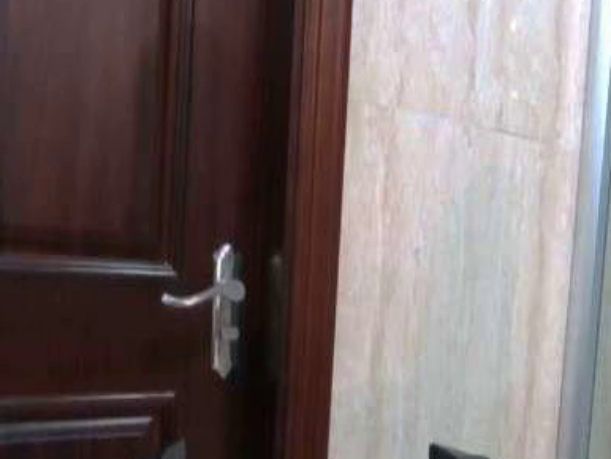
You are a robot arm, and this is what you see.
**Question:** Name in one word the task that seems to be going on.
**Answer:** Opening

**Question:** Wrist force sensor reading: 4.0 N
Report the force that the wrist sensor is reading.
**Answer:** 4.0 N

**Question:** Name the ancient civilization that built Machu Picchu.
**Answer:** The Inca civilization built Machu Picchu.

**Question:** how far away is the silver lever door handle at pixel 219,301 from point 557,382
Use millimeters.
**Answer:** around 623 millimeters

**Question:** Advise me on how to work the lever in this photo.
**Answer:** Grip the lever near its free end and press it down gently before moving the door.

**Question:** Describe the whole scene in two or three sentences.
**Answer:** A dark reddish-brown paneled door with a shiny metal lever handle fills the left side of the view. To the right of its frame is a pale beige and pinkish wall with a stone-like pattern, and a grey vertical strip runs along the far right edge. Small dark shapes, possibly parts of the gripper, show at the bottom.

